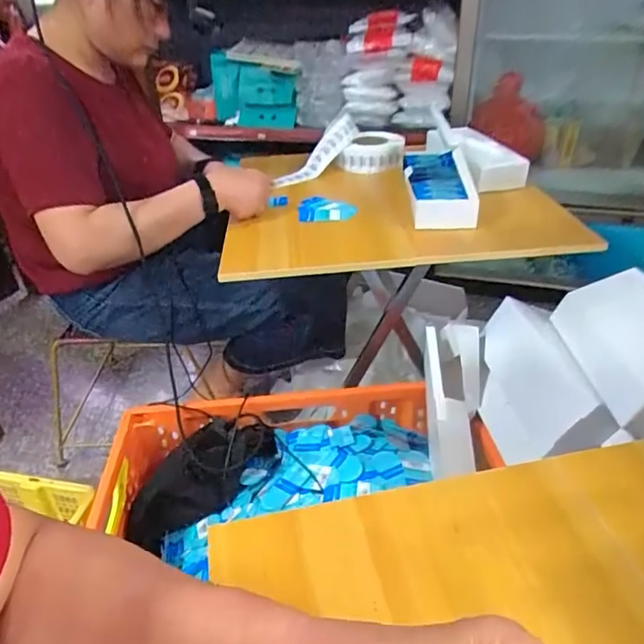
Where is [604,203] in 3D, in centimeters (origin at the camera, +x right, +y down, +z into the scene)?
(74.6, -31.3, 133.9)

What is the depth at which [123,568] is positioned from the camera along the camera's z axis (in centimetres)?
27.9

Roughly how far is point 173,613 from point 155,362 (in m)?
1.236

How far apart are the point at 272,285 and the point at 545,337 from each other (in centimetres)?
44.5

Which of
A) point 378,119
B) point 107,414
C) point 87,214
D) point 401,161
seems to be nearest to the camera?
point 87,214

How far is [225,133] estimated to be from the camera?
67.32 inches

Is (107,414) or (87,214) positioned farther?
(107,414)

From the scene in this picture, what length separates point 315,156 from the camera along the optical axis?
3.494 feet

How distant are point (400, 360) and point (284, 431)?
0.326m

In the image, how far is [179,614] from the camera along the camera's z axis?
24.3cm

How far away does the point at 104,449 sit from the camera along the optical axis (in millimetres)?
1156

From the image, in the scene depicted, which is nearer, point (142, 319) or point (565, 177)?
point (142, 319)

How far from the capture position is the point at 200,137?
180.4 centimetres

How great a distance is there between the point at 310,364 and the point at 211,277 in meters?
0.382

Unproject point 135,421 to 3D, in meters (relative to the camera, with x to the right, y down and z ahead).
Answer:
(-0.322, 0.172, 0.874)

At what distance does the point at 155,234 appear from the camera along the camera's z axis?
0.871 m

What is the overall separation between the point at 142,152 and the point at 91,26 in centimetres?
21.1

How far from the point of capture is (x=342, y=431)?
0.908 meters

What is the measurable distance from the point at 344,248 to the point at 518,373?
1.171 feet

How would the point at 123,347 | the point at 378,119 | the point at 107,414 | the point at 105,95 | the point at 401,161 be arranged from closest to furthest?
the point at 105,95 < the point at 401,161 < the point at 107,414 < the point at 123,347 < the point at 378,119

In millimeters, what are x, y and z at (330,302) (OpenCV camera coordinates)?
(14, -33, 872)

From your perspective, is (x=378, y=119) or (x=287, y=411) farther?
(x=378, y=119)

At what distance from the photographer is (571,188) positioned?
1.317 meters
